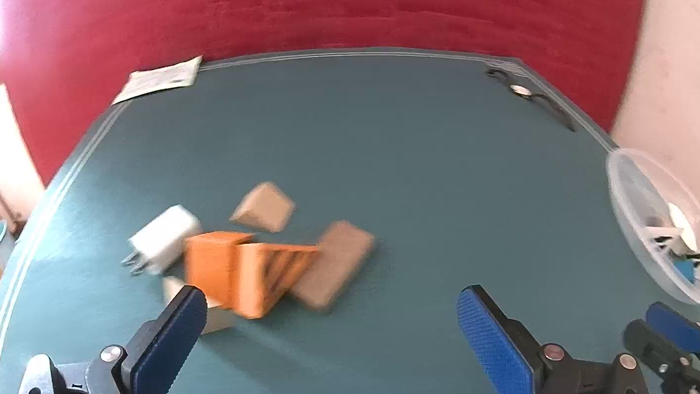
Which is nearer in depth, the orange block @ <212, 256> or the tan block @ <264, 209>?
orange block
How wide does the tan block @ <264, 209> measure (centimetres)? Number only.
3.7
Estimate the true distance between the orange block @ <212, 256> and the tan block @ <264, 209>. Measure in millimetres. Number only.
60
